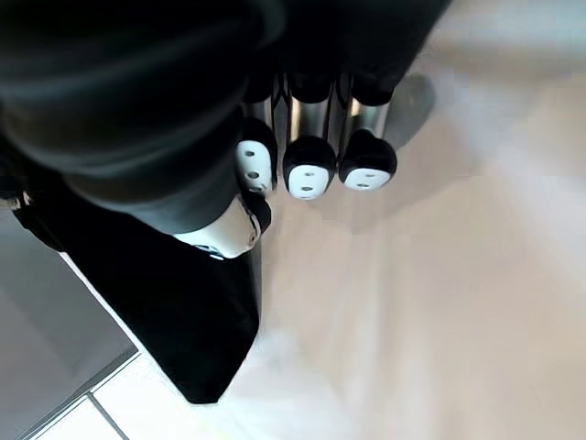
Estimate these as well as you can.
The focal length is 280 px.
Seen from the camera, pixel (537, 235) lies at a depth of 12.1 centimetres.
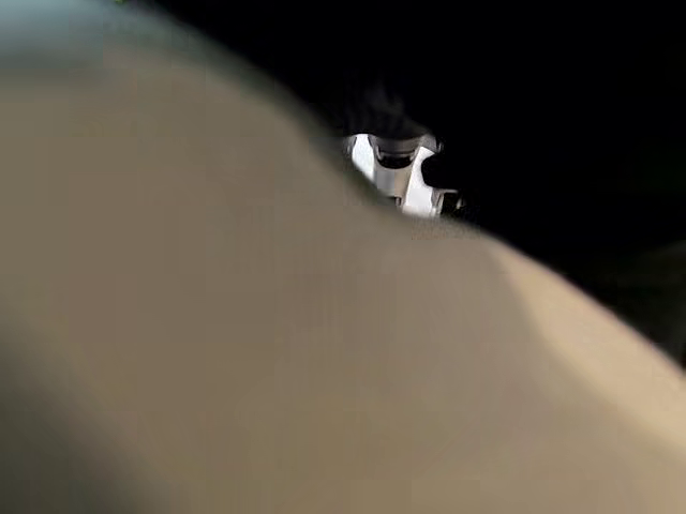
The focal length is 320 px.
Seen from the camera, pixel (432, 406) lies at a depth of 4.8 centimetres.
